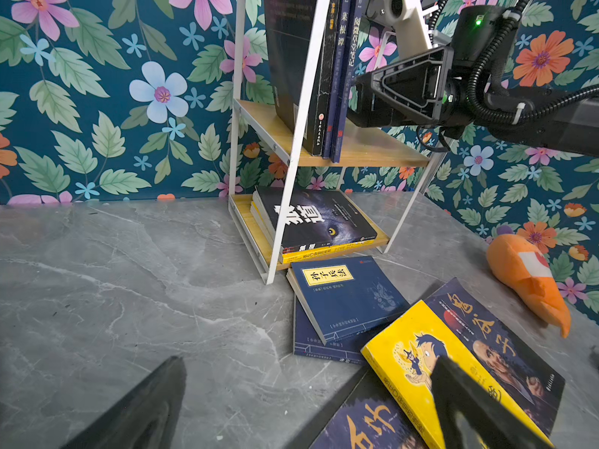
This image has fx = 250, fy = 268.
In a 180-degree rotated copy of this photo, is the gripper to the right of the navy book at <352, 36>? yes
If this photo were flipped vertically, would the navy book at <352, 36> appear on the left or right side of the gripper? right
